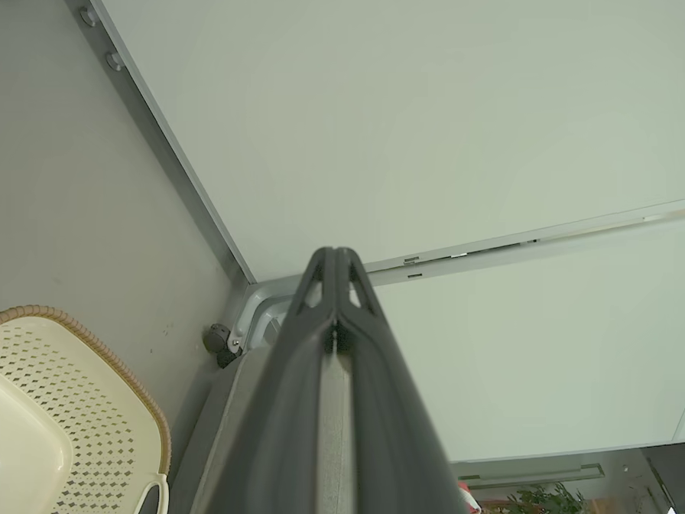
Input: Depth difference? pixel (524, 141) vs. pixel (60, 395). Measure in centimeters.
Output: 26.4 cm
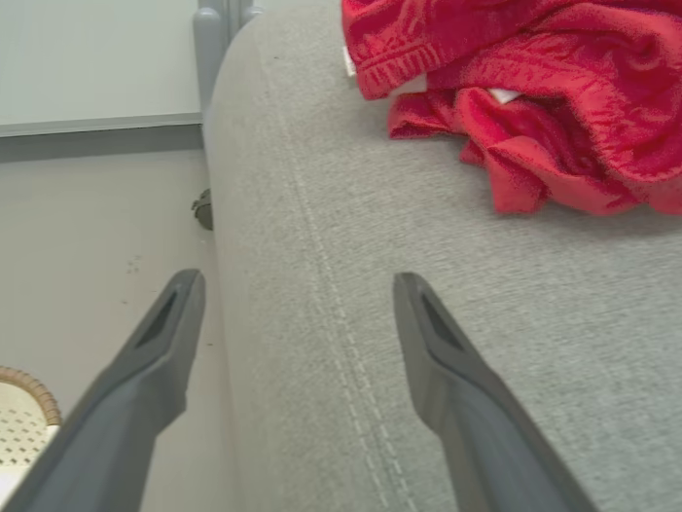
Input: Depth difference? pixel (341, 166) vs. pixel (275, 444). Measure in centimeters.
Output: 4.2 cm
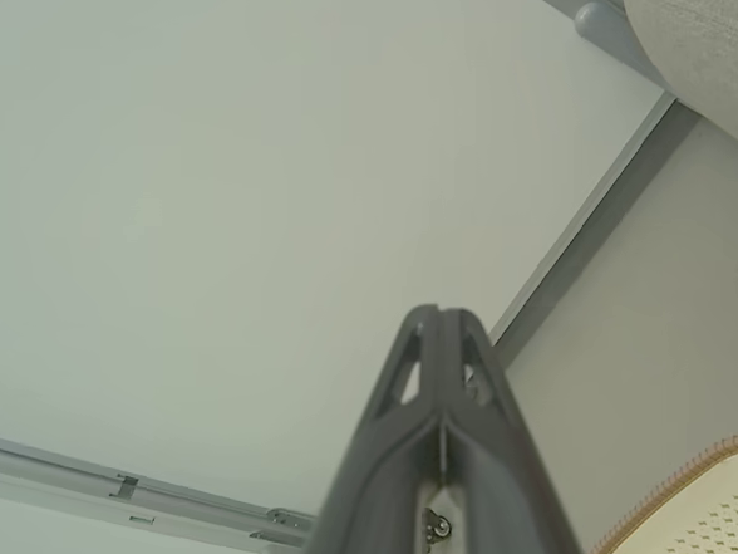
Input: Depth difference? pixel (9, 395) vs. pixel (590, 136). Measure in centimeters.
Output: 18.9 cm
